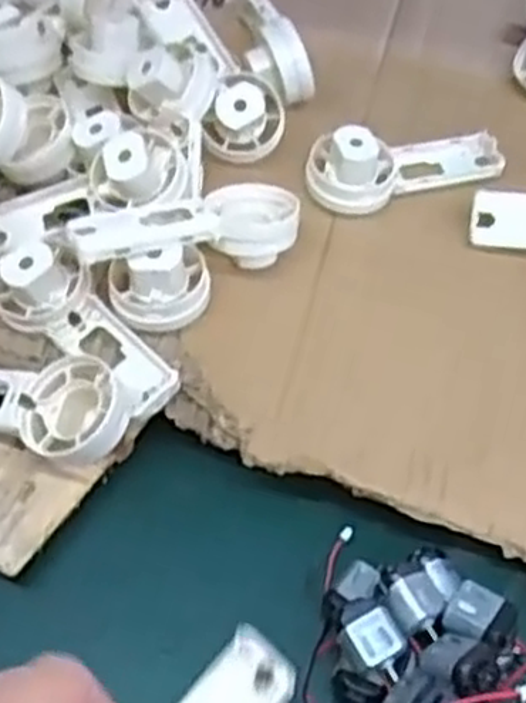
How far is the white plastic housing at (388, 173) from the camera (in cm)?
44.8
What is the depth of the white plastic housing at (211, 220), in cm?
39.9
